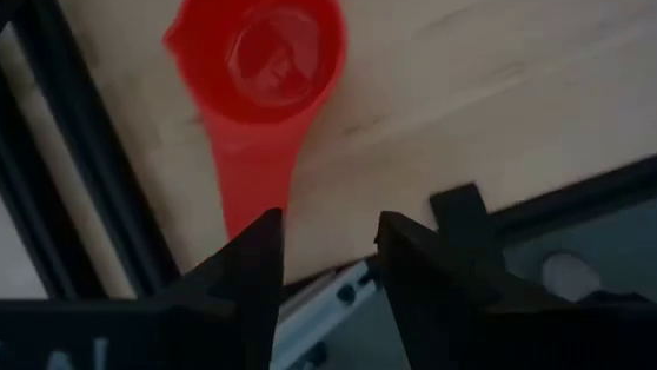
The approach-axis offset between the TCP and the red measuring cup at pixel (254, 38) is 117mm.
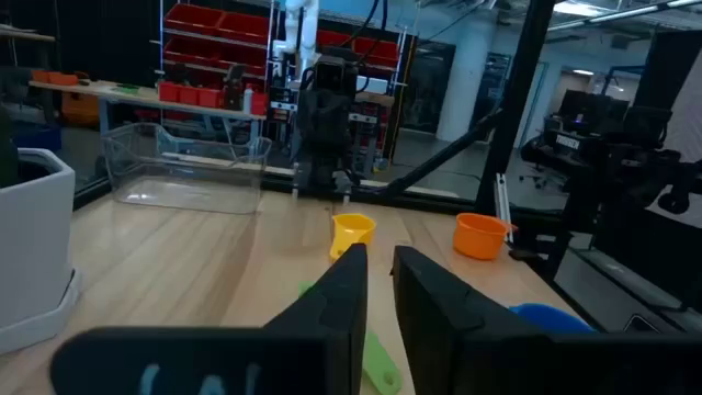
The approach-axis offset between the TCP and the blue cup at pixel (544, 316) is 225mm.
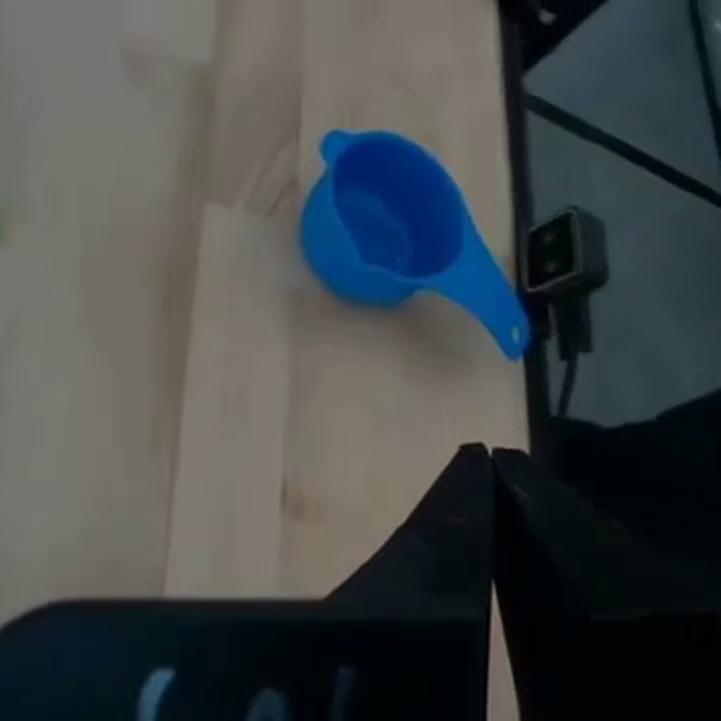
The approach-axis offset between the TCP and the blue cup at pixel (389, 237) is 270mm.
